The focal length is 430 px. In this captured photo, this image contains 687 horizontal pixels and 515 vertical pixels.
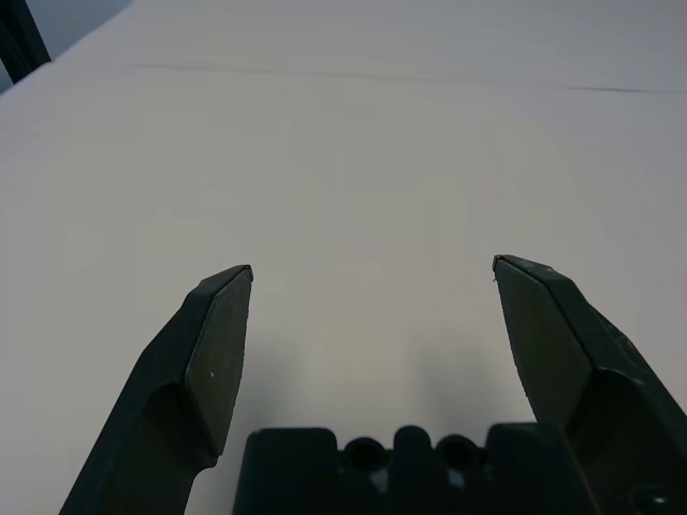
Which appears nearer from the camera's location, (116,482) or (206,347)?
(116,482)

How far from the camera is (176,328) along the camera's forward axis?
88 millimetres

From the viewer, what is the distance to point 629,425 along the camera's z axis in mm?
71

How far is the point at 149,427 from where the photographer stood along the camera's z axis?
72 millimetres

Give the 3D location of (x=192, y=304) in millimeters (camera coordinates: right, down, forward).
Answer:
(-34, 10, 95)

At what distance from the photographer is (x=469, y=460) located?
0.206 feet

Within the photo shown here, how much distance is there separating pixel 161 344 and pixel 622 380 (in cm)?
8.5

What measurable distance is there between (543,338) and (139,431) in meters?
0.083

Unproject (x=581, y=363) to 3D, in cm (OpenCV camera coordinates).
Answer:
(4.4, 1.9, 8.0)

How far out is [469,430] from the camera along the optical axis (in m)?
0.169

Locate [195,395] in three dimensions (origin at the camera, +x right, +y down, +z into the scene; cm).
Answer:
(-2.8, 2.5, 7.9)

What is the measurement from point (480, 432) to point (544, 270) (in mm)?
92

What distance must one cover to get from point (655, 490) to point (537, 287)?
0.150ft

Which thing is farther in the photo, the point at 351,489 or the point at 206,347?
the point at 206,347

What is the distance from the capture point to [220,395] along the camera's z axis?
0.093m

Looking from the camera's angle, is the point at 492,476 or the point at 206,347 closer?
the point at 492,476

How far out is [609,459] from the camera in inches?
2.97

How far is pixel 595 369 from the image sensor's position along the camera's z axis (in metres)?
0.076

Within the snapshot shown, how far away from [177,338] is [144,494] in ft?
0.091

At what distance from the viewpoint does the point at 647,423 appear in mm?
68

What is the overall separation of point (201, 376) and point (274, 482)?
0.031m
